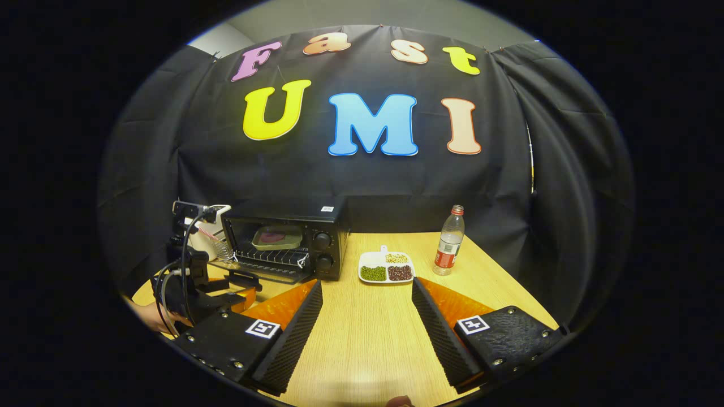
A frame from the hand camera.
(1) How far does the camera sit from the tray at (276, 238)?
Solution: 52.6 centimetres
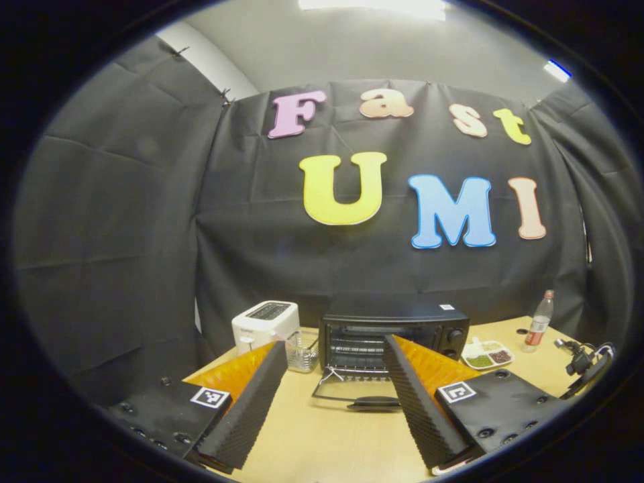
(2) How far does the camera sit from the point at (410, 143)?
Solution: 78.3 centimetres
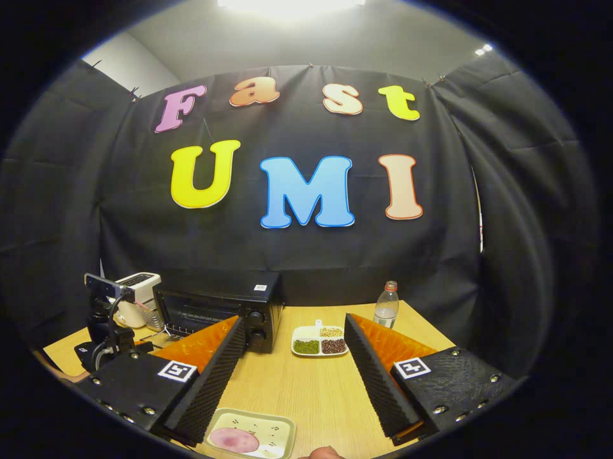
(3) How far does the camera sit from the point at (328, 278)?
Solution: 72.2 centimetres
